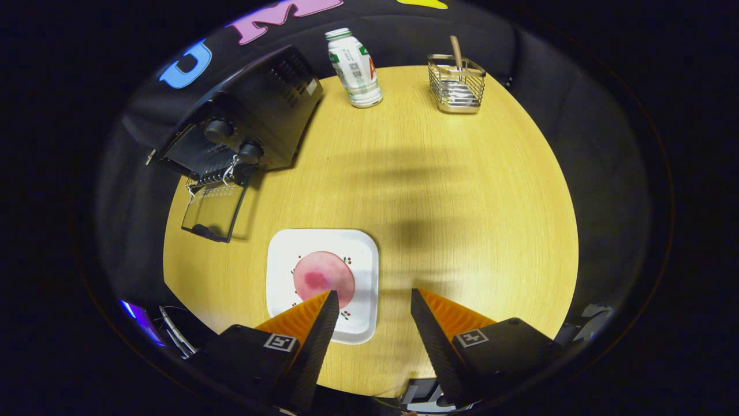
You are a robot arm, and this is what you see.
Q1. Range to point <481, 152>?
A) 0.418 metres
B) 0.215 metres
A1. B) 0.215 metres

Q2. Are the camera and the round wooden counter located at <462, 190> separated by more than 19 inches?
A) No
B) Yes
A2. A) No

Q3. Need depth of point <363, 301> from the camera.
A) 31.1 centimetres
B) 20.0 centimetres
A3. B) 20.0 centimetres

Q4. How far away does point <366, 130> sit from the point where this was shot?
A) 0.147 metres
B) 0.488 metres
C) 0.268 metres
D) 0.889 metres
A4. C) 0.268 metres

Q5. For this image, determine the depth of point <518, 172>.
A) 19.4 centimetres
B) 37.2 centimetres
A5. A) 19.4 centimetres

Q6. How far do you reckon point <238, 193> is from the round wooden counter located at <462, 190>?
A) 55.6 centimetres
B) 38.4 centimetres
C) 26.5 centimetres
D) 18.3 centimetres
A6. B) 38.4 centimetres

